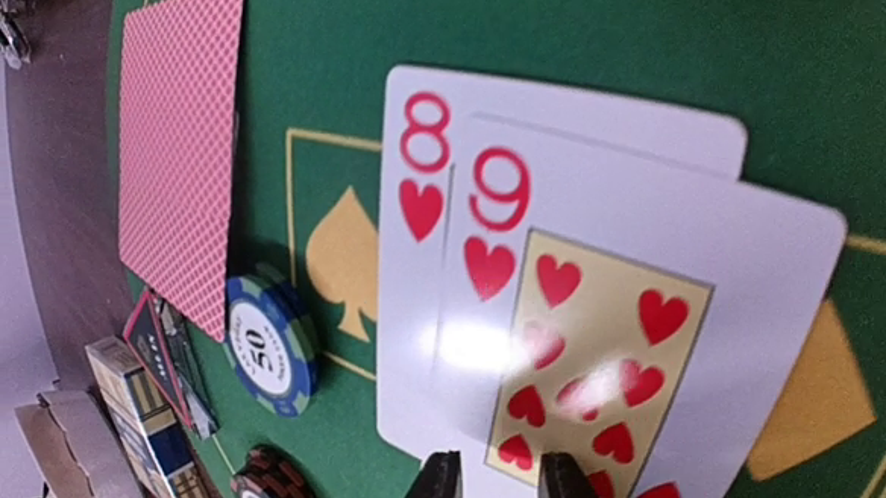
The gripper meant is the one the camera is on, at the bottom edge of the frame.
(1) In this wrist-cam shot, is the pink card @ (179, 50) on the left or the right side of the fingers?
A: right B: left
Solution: B
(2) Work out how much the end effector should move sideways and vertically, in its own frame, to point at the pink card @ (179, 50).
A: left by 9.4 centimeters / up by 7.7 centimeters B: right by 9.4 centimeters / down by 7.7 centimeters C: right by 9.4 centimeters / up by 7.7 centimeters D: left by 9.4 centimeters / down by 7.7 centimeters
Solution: A
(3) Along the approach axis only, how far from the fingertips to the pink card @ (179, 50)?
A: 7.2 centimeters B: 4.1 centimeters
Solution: A
